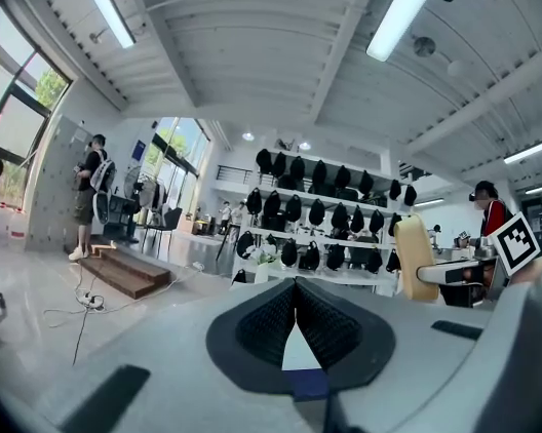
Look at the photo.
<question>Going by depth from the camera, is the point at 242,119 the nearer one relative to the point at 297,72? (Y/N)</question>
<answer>N</answer>
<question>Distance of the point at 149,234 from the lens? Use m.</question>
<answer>2.70</answer>
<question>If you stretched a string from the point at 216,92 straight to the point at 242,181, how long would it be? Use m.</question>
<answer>4.84</answer>
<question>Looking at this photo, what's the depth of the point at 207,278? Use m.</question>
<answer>1.98</answer>
